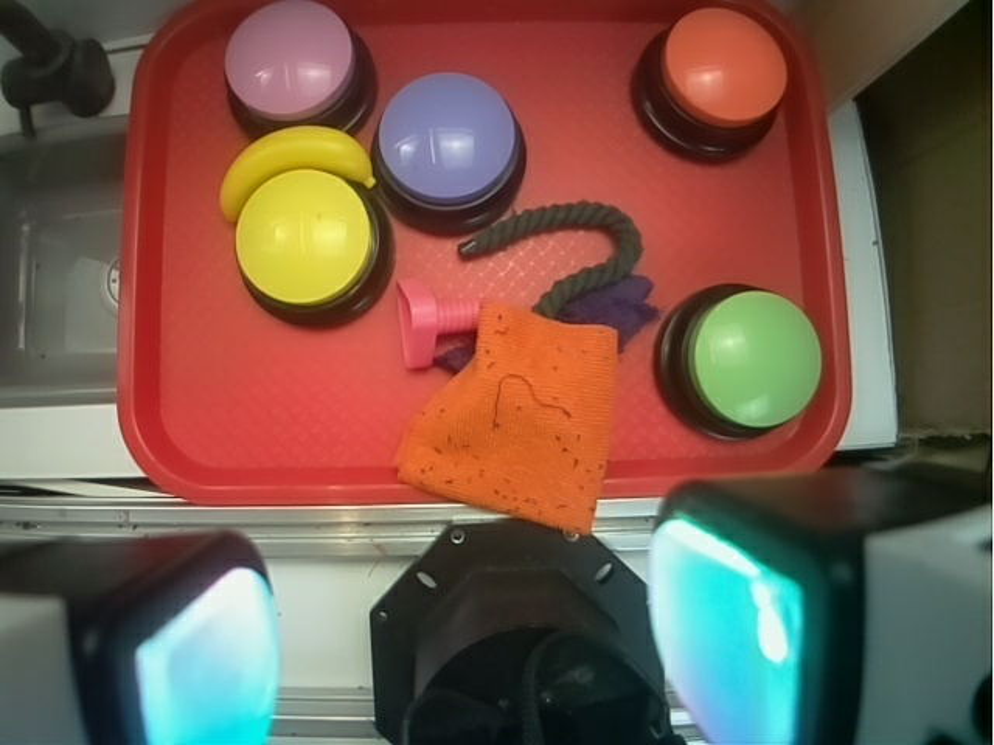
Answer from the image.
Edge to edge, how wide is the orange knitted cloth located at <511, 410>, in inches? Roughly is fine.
about 3in

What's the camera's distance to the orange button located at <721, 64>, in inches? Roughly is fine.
about 10in

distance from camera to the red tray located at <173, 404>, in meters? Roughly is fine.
about 0.27m

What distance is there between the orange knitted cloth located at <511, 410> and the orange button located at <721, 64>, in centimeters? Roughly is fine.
about 21cm

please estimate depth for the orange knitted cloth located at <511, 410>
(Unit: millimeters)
about 241mm

